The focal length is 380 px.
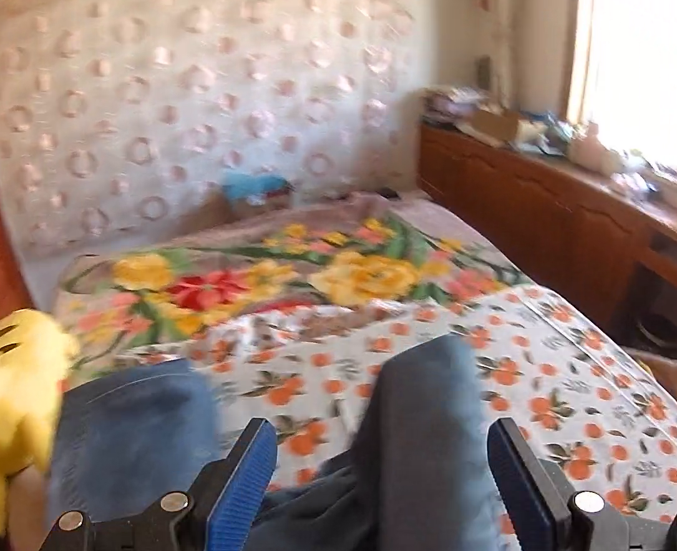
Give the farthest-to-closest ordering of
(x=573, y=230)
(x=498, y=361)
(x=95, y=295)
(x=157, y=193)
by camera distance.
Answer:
(x=157, y=193) → (x=573, y=230) → (x=95, y=295) → (x=498, y=361)

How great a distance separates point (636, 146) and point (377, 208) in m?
1.22

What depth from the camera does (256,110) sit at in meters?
1.74

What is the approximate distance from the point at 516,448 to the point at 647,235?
138.6 cm

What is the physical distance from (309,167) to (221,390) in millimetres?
1740

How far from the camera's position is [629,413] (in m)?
0.31

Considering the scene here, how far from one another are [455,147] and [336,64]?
0.74 metres

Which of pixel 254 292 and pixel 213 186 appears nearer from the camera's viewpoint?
pixel 254 292

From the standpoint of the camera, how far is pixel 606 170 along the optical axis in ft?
4.33

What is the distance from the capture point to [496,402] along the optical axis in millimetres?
342

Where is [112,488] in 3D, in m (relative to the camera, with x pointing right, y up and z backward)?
(-0.172, -0.145, -0.214)

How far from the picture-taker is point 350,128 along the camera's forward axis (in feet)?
6.37

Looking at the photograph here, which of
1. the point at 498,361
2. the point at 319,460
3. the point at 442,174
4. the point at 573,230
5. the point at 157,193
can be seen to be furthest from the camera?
the point at 442,174

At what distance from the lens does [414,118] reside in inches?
80.03

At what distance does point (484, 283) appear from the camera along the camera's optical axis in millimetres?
1017

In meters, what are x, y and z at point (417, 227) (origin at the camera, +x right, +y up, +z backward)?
(0.269, 0.169, -1.318)

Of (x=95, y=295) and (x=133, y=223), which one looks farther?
(x=133, y=223)

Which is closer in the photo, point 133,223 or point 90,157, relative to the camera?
point 90,157

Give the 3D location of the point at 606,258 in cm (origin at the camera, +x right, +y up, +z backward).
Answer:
(98.9, 9.9, -118.8)

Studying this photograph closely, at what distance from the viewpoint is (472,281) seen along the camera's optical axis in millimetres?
1031

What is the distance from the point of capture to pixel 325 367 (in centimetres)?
39.3

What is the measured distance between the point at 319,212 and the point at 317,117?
743 mm

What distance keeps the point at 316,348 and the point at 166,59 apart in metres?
1.67
